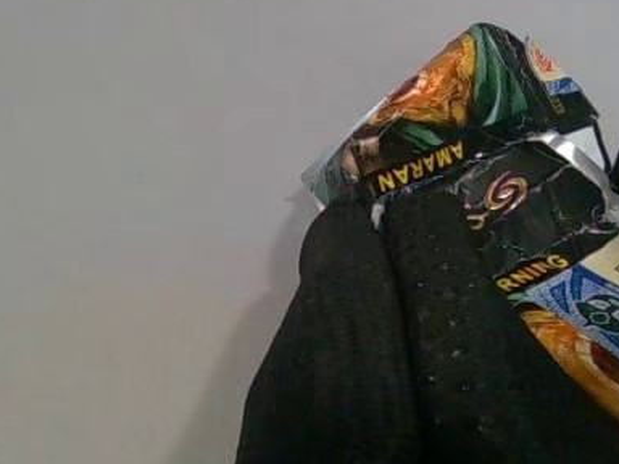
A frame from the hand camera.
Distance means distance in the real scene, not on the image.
Measured point to point, the spot at (150, 379) and the spot at (313, 290) are 6 cm apart.
Seen from the camera, the crumpled snack wrapper at (569, 265) lies at a depth of 10 cm.
Straight-line distance, the spot at (515, 198) to the spot at (345, 242): 4 cm.
Relative to the camera, the spot at (345, 242) sits at a depth of 8 cm.
In this image, the depth of the spot at (313, 290) is roughly 7 cm.
The spot at (350, 221) lies at roughly 9 cm from the camera.
From where the picture was taken, the spot at (150, 379) is about 12 cm away.
The photo places the spot at (394, 120) at a depth of 11 cm.
